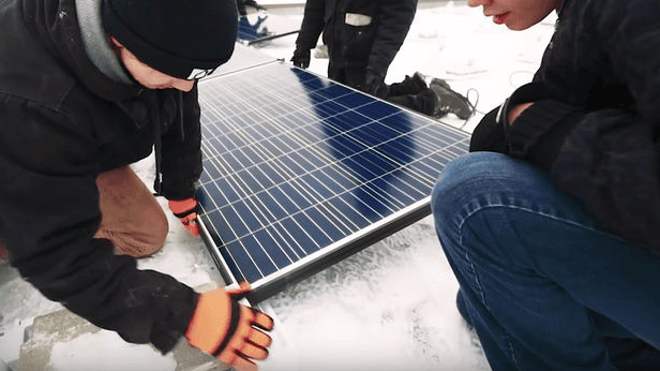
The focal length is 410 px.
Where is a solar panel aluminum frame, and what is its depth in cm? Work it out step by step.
Location: (341, 243)
Endpoints: (225, 280), (467, 136)
Size in pixels = √((467 − 225)² + (280 − 136)²) = 282 px
Real size ≈ 73.9 cm
Distance = focal length × real size ÷ size in pixels = 410 × 73.9 ÷ 282 = 107.4 cm
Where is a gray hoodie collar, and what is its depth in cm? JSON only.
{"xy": [94, 19], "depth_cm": 81.0}
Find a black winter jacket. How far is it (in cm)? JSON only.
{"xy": [70, 152], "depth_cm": 81.0}
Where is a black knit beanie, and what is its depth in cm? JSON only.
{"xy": [174, 3], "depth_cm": 75.0}
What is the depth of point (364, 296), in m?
1.12
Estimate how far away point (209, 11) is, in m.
0.77
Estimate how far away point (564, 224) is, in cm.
69.1
